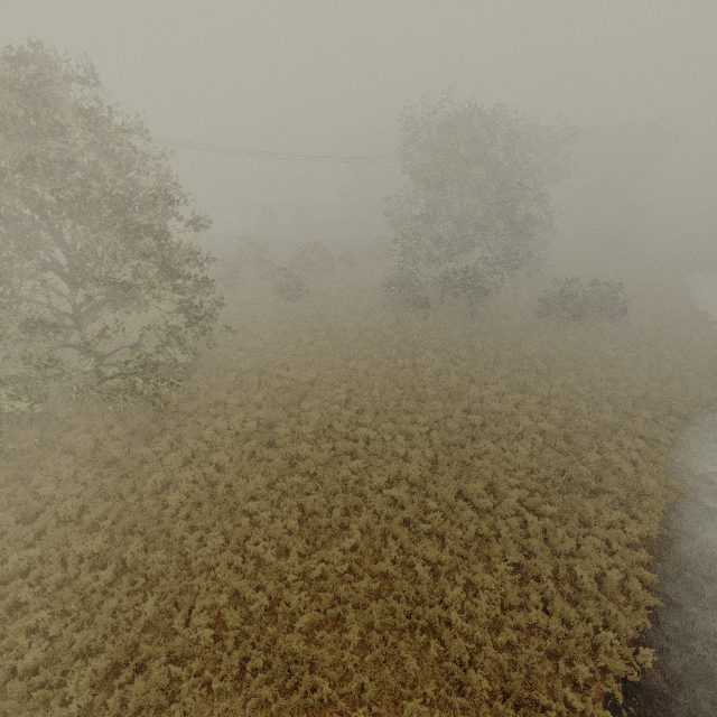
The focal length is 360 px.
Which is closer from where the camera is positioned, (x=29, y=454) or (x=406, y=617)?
(x=406, y=617)

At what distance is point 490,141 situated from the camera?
25406mm

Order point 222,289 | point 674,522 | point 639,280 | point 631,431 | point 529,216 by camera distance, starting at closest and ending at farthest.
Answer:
point 674,522 < point 631,431 < point 529,216 < point 222,289 < point 639,280

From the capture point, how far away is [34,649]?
895 centimetres

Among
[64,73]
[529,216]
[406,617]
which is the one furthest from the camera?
[529,216]

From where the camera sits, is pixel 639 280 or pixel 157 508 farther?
pixel 639 280

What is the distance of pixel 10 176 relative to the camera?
9.42 m

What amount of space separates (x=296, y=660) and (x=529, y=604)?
6883mm

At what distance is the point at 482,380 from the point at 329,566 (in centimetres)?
1373

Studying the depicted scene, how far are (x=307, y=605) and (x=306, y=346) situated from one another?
15.3 meters

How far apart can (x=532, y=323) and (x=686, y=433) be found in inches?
509

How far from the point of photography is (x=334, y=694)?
28.4 feet

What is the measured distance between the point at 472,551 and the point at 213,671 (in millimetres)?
8273

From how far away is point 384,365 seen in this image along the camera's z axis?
2208cm

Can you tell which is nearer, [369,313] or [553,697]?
[553,697]

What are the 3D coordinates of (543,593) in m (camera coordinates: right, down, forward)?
(5.75, 7.28, 11.12)

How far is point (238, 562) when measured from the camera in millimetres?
11281

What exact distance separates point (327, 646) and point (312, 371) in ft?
43.7

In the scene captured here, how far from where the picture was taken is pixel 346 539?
11906 mm

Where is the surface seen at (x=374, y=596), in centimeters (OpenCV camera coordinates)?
(49, 718, 1081)

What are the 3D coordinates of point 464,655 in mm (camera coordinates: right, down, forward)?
(2755, 7739, 9328)

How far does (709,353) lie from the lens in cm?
2552
